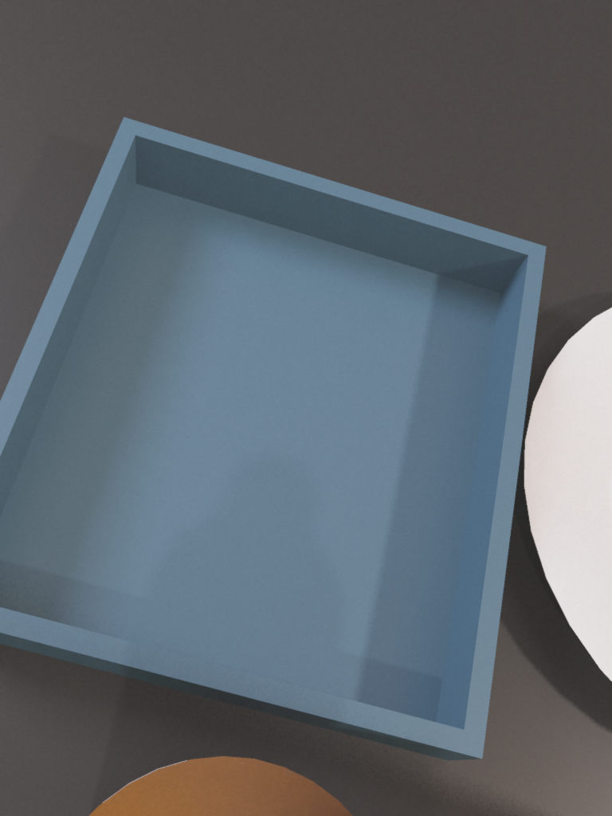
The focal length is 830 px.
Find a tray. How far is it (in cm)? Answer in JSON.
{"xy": [271, 445], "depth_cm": 30.5}
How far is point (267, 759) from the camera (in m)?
0.265
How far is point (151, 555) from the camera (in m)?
0.281
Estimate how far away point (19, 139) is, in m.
0.342
